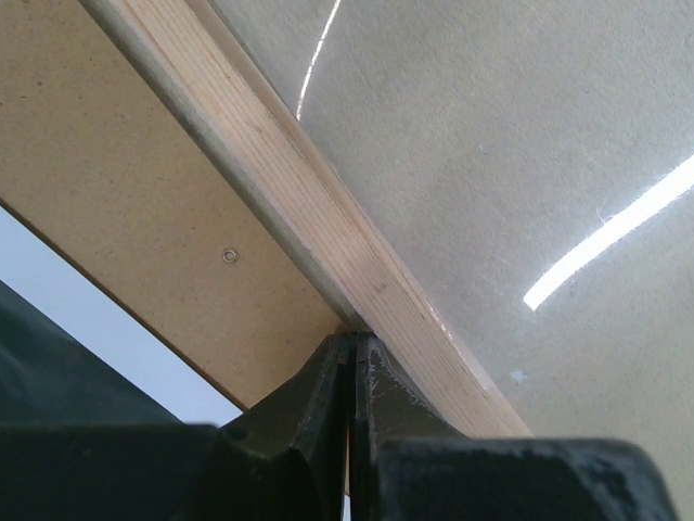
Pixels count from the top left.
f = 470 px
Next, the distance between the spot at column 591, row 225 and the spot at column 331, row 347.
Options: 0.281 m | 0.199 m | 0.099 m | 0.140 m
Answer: 0.099 m
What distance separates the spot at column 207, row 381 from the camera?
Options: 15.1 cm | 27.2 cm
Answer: 15.1 cm
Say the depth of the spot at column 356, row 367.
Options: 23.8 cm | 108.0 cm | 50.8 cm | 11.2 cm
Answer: 11.2 cm
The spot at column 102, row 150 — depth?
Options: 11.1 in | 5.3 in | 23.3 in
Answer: 5.3 in
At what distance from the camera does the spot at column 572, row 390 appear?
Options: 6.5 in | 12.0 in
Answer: 6.5 in
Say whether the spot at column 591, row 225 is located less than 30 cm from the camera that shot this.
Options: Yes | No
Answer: Yes
